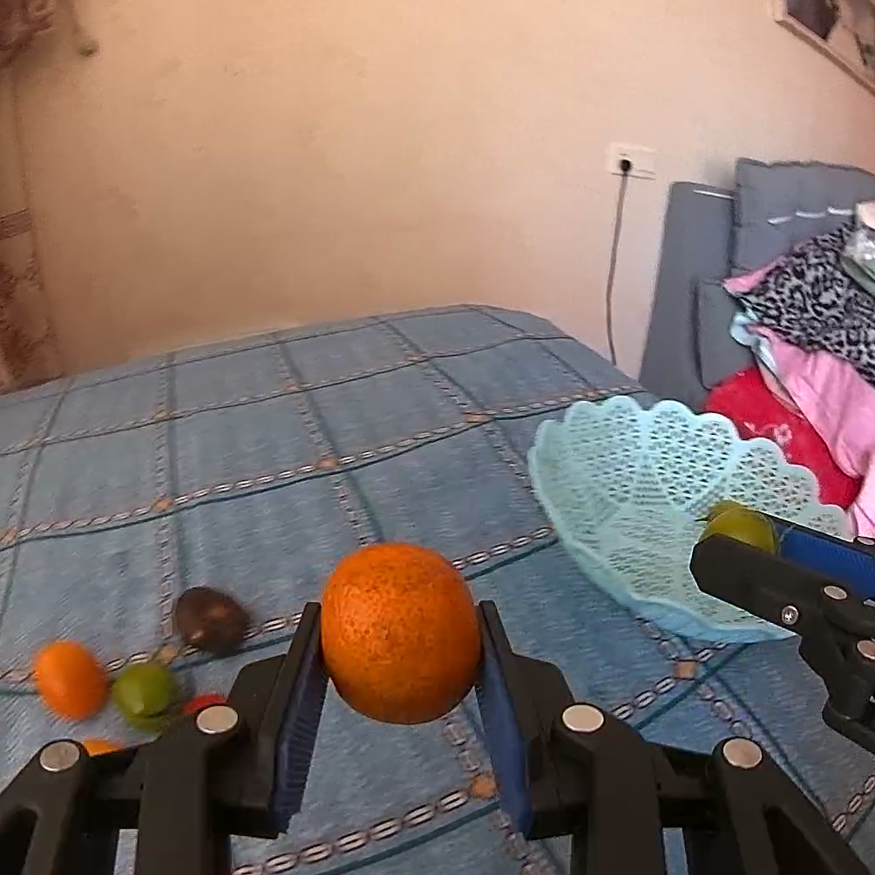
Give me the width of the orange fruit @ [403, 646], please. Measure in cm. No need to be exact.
3
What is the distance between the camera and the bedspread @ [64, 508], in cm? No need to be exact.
35
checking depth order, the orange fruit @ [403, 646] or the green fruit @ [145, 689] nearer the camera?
orange fruit
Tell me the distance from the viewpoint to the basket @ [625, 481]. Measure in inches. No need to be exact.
14
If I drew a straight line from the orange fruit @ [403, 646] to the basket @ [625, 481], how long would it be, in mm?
303
